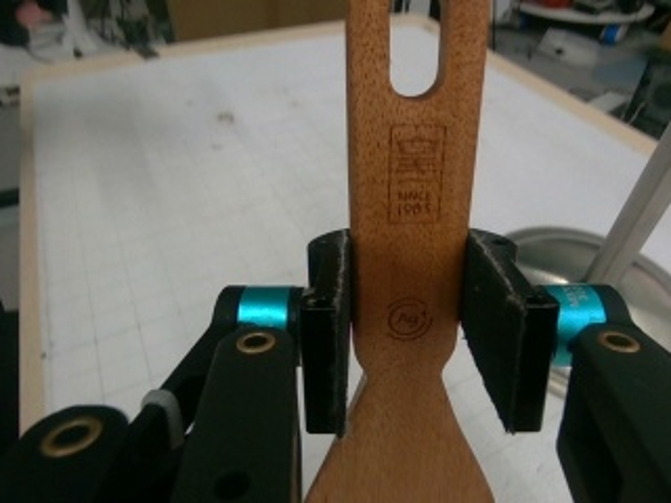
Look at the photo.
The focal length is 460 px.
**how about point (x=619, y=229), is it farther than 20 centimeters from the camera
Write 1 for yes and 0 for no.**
1

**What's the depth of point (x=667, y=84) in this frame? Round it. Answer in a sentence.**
As far as I can tell, point (x=667, y=84) is 138 centimeters from the camera.

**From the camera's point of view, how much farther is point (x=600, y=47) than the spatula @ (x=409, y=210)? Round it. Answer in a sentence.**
Along the optical axis, point (x=600, y=47) is offset behind the spatula @ (x=409, y=210) by 237 centimeters.

